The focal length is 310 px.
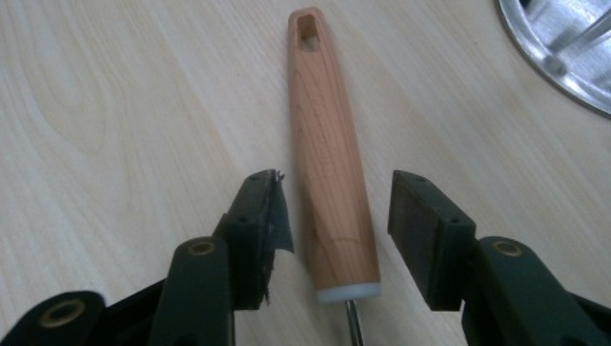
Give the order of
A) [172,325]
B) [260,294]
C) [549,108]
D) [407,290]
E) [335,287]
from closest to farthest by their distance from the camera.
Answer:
[172,325] → [260,294] → [335,287] → [407,290] → [549,108]

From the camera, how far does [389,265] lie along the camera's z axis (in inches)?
4.76

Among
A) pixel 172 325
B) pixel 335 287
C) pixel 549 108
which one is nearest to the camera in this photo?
pixel 172 325

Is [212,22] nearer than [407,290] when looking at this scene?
No

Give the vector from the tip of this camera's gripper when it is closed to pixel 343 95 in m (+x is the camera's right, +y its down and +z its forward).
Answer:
(0.007, -0.037, 0.013)

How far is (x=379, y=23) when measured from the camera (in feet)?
0.50

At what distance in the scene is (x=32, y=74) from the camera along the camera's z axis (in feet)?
0.46

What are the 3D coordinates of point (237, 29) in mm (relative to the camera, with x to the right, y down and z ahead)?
(-32, -68, 148)

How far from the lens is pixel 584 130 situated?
0.457 ft

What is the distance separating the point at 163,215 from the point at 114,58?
7.8 centimetres

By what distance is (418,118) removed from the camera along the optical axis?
138 millimetres

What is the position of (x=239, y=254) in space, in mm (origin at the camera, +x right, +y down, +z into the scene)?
(-14, 18, 69)

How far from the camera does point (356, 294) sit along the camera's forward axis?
9.6 centimetres

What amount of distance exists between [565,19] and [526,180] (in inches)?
3.42

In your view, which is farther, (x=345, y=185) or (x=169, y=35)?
(x=169, y=35)

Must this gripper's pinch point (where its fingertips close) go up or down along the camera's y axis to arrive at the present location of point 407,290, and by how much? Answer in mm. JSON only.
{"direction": "down", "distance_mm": 38}

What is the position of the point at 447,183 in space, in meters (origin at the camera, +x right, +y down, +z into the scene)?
(0.060, 0.005, 0.131)

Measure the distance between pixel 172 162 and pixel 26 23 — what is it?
100 mm

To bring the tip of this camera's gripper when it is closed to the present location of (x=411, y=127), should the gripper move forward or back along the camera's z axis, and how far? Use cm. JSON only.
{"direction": "forward", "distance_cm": 2.5}

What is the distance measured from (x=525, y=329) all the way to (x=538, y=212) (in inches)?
4.07

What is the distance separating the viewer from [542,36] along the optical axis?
0.15 meters

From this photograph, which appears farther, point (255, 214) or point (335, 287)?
point (335, 287)

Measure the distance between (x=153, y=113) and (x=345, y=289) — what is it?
107 millimetres

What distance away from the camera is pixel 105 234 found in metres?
0.12

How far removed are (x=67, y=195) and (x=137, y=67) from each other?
62 mm

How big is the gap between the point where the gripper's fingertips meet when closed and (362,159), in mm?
28

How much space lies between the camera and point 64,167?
127 millimetres
